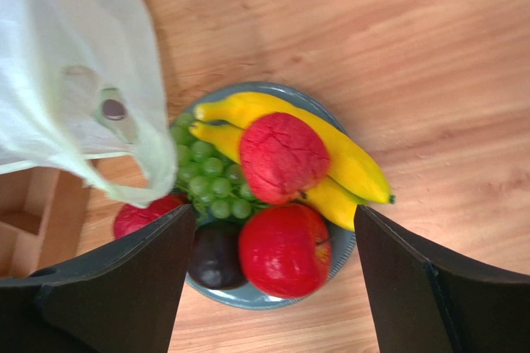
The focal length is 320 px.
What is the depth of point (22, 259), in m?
0.394
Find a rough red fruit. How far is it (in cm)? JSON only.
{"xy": [282, 156], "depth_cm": 21.5}
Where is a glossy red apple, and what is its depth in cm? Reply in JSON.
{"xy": [284, 250], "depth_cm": 23.3}
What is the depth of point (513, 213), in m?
0.272
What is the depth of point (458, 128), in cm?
28.3
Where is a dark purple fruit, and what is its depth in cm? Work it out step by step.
Location: (216, 254)
Endpoints: (211, 222), (219, 289)
Size in the image = √((219 - 211)² + (289 - 222)²) = 67 px
Actual size ≈ 5.7 cm
Depth = focal length · actual size / size in the image = 320 · 5.7 / 67 = 27.2 cm
